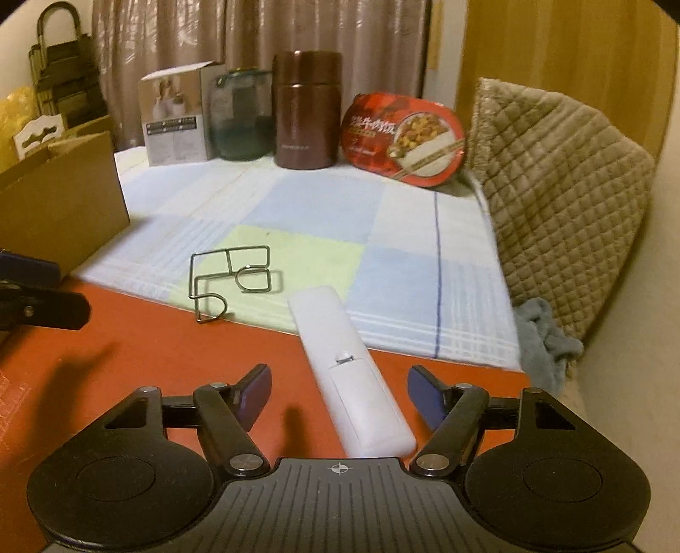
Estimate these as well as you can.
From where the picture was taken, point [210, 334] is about 8.8 in away.
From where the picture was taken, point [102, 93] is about 48.9 in away.
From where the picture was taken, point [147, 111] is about 17.0 in away.
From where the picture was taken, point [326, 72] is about 15.1 in away.
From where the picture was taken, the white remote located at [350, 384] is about 7.1 in away.
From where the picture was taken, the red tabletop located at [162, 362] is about 7.9 in away.
